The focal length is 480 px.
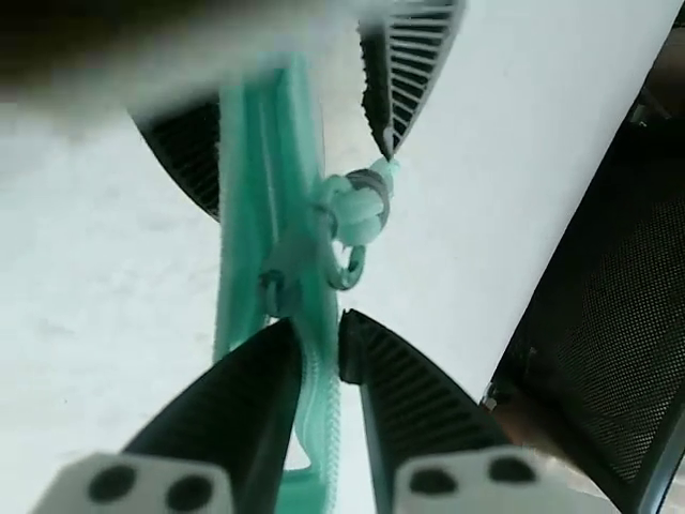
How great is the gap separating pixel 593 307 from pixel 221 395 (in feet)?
1.68

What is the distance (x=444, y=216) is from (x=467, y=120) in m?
0.08

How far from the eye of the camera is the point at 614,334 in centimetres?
50.7

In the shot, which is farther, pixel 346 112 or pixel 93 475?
pixel 346 112

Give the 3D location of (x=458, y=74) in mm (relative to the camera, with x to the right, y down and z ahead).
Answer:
(76, -131, 346)

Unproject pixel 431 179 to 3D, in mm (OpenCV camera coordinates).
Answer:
(61, -60, 370)

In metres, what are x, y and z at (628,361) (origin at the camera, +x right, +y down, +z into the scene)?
(0.283, 0.106, 0.495)

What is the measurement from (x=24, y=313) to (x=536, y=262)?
1.405ft

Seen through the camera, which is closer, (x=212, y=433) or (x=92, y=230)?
(x=212, y=433)

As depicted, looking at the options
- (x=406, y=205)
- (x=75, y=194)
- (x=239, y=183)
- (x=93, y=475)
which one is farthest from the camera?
(x=406, y=205)

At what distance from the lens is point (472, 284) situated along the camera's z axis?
445mm

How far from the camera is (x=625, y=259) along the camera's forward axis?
1.681ft

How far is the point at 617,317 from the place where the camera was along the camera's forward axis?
1.663 ft

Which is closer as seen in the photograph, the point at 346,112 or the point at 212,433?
the point at 212,433

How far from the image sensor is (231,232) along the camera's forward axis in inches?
5.38

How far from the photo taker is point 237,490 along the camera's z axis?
80mm

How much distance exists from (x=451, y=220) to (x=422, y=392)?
309mm

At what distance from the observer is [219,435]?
89 mm

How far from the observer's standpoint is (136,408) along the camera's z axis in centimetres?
31.1

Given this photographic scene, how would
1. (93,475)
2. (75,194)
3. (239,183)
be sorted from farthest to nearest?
1. (75,194)
2. (239,183)
3. (93,475)

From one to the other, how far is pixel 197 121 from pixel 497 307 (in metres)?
0.40

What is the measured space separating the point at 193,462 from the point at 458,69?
32.8 centimetres

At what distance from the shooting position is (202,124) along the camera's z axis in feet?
0.46
